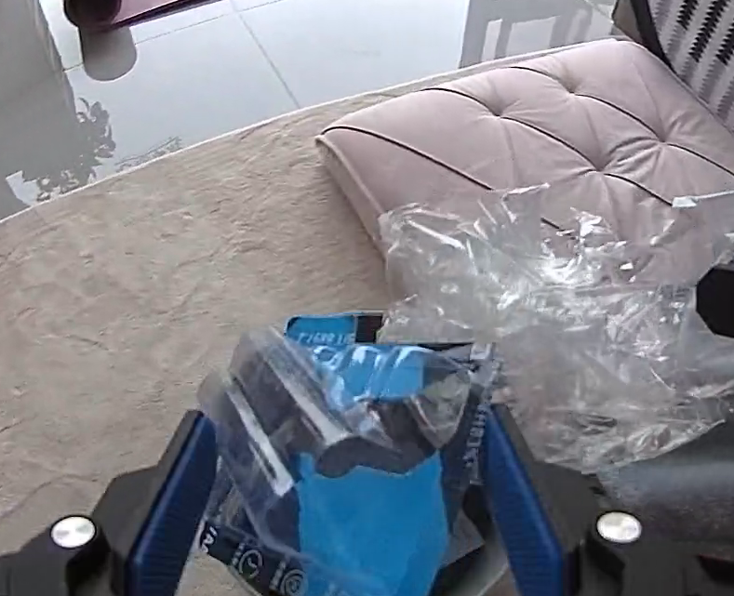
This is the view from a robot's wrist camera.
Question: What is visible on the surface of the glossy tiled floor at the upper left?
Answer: The floor shows reflections, including one that resembles a leafy plant.

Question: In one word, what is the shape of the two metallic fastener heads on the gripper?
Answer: Round

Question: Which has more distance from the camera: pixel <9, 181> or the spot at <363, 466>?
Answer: Pixel <9, 181> is more distant.

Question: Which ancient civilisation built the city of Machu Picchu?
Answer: Machu Picchu was built by the Inca civilisation.

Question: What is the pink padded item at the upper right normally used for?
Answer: It is normally used as a cushioned surface for sitting.

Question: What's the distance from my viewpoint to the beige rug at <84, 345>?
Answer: Maybe 67.5 centimeters.

